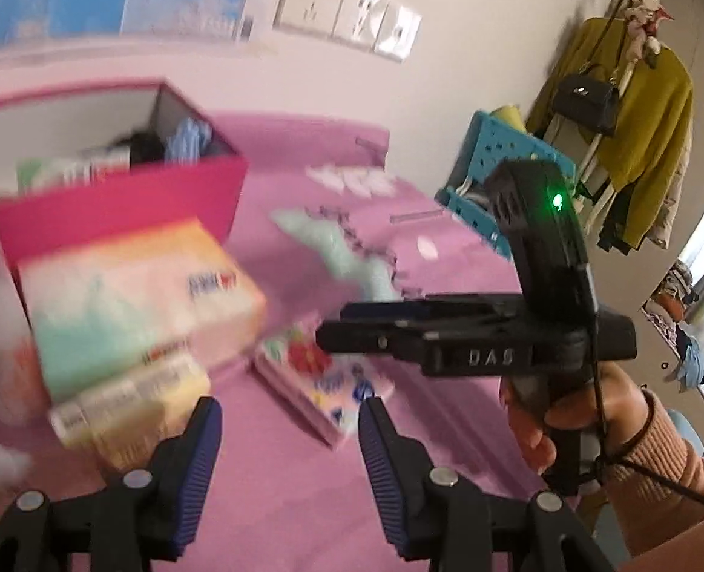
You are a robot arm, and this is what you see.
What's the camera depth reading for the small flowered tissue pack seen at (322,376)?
About 208 millimeters.
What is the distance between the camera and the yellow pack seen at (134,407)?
About 125 millimeters.
